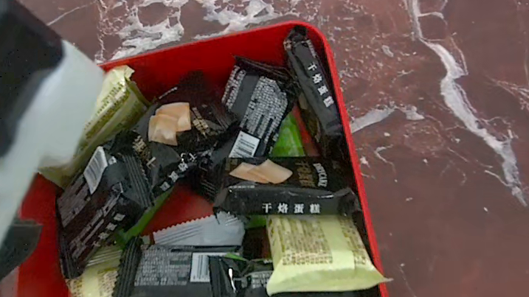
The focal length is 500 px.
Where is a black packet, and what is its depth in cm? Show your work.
Position in the image: (320, 190)
Edge pixels: (219, 186), (354, 185)
Apparent size = √((354 - 219)² + (186 - 185)²) = 135 px
True size ≈ 6.8 cm
Depth = focal length × true size / apparent size = 500 × 6.8 / 135 = 25.2 cm
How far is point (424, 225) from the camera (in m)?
0.294
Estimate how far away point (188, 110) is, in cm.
30.1
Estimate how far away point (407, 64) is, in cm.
33.4
